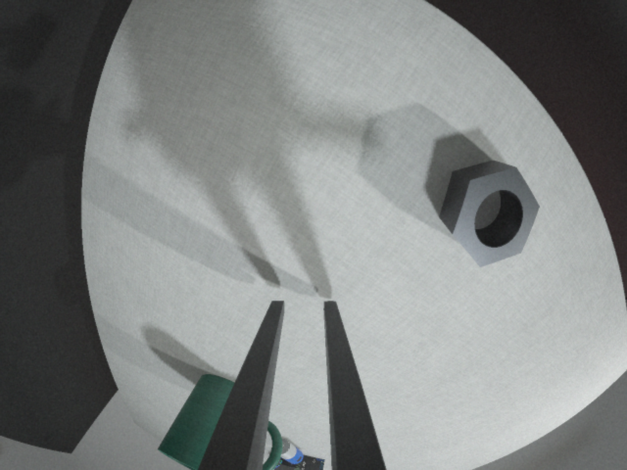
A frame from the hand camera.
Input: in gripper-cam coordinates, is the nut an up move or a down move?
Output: up
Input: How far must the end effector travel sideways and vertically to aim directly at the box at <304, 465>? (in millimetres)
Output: 9 left, 343 down
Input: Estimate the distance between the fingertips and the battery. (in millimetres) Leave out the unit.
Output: 276
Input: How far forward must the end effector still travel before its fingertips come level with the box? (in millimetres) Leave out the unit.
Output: 33
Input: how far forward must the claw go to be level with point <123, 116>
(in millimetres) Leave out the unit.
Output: 16
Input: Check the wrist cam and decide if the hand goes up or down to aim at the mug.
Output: down
